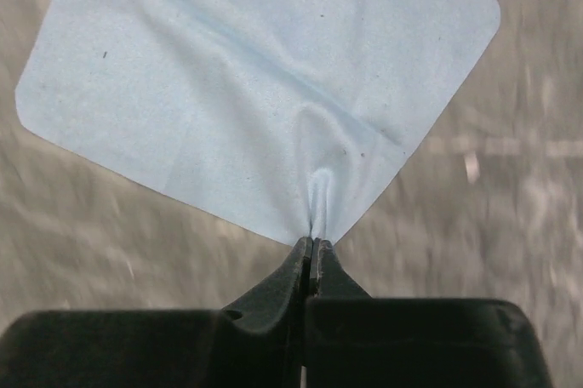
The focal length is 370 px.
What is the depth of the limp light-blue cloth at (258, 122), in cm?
13.7
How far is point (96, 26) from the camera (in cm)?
12.7
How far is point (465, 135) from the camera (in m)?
0.151
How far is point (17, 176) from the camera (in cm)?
13.5
